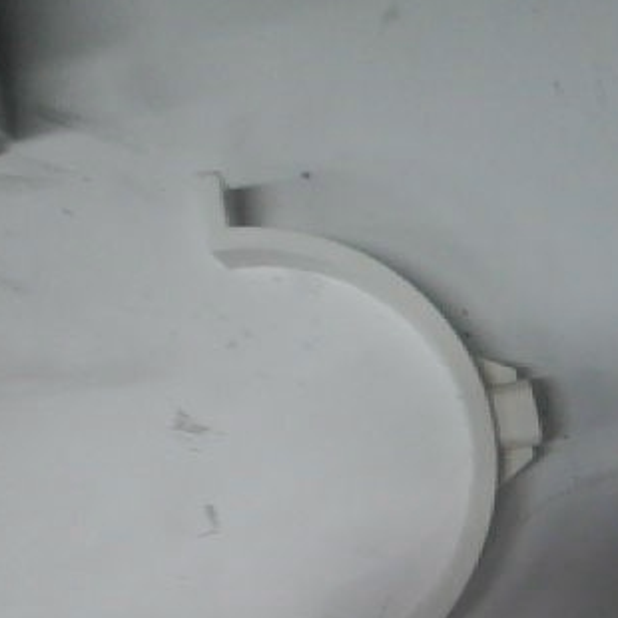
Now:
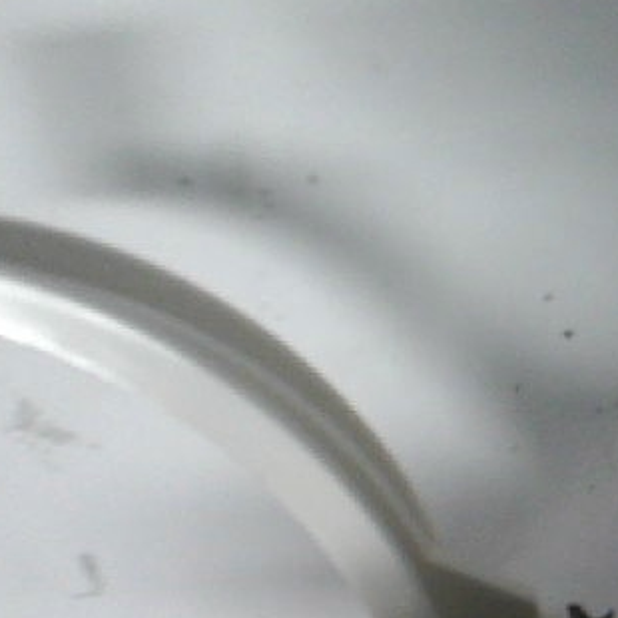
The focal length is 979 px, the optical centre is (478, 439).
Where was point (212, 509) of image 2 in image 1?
[289, 463]
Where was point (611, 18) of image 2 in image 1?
[474, 177]
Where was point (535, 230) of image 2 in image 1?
[454, 279]
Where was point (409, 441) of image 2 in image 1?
[401, 403]
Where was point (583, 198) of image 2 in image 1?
[475, 260]
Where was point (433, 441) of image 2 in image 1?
[414, 401]
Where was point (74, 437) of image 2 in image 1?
[208, 429]
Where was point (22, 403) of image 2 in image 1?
[178, 412]
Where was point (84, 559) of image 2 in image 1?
[212, 508]
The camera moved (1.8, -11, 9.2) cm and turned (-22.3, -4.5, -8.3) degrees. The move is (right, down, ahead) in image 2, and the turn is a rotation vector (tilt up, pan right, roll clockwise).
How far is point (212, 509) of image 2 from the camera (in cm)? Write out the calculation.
In image 1: (289, 463)
Lens distortion: small
Without the rotation = (289, 463) rotated by (22.3, 4.5, 8.3) degrees = (385, 44)
Parallax in y = 44 - 509 = -465 px
Pixels from centre = 44 - 439 = -395 px
Depth = (focal length · move down - pixels from centre · move ahead) / parallax = (979 · (-11) - (-395) · 9.2) / (-465) = (-10769 - (-3634)) / (-465) = -7135 / (-465) = 15.3 cm
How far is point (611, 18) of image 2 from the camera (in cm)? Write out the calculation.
In image 1: (474, 177)
Lens distortion: small
Without the rotation = (474, 177) rotated by (22.3, 4.5, 8.3) degrees = (637, -298)
Parallax in y = -298 - 18 = -316 px
Pixels from centre = -298 - 439 = -737 px
Depth = (focal length · move down - pixels from centre · move ahead) / parallax = (979 · (-11) - (-737) · 9.2) / (-316) = (-10769 - (-6780.4)) / (-316) = -3988.6 / (-316) = 12.6 cm
